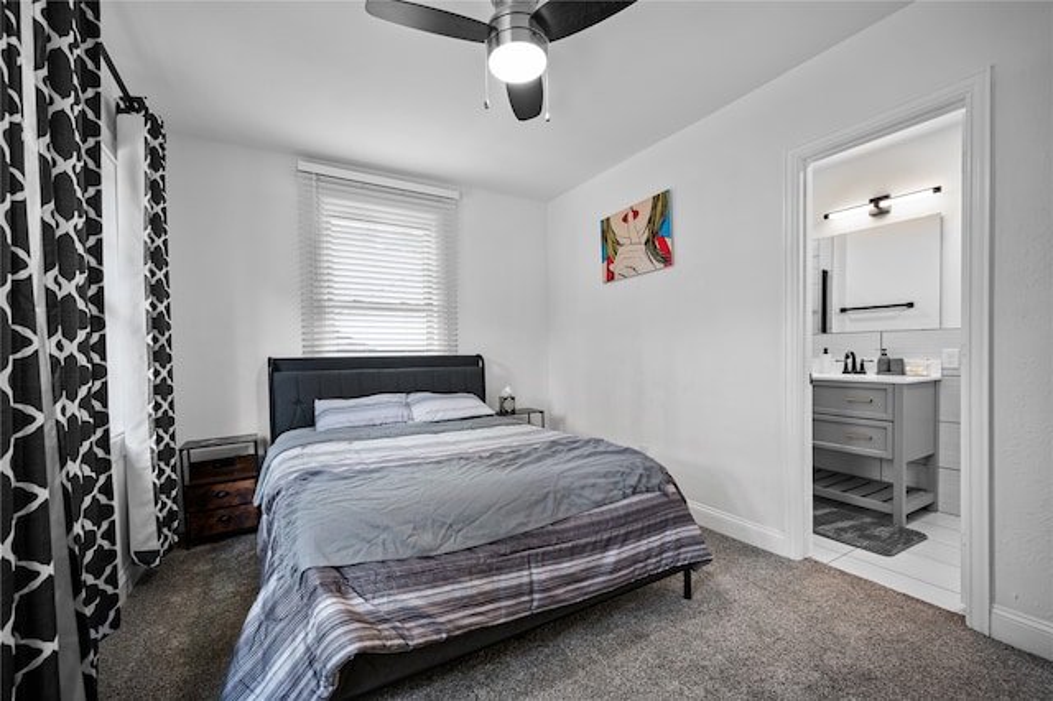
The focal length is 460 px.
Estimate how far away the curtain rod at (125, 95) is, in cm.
242.0
